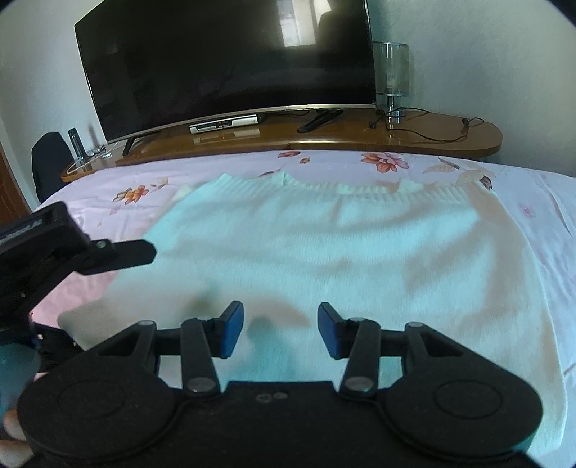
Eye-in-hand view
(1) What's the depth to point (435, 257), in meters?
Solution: 0.202 m.
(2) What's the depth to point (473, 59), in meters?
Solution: 0.647 m.
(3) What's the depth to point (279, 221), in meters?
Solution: 0.273 m.
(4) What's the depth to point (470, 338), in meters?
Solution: 0.142 m.
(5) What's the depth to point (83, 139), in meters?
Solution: 1.424 m.
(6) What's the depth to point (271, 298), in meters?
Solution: 0.199 m.
